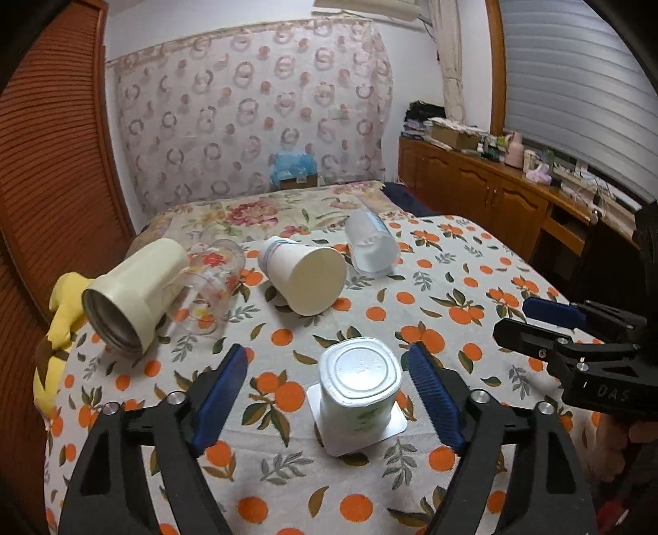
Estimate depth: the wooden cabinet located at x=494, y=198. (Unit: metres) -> In camera coordinates, the wooden cabinet located at x=494, y=198 has a depth of 1.2m.
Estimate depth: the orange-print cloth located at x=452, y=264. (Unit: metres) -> In camera coordinates, the orange-print cloth located at x=452, y=264 has a depth of 0.3m.
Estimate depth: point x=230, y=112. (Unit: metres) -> In camera coordinates, point x=230, y=112 has a depth of 1.6m.
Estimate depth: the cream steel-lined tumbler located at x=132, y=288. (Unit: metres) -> In camera coordinates, the cream steel-lined tumbler located at x=132, y=288 has a depth of 0.2m.
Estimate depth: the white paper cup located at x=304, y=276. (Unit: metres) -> In camera coordinates, the white paper cup located at x=304, y=276 has a depth of 0.2m.
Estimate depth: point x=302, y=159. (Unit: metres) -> In camera coordinates, point x=302, y=159 has a depth of 1.9m.
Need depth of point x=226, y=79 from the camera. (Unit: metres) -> The z-distance from the camera to point x=226, y=79 is 1.4m.
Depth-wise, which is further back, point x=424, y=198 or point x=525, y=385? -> Between point x=424, y=198 and point x=525, y=385, the more distant from the lens is point x=424, y=198.
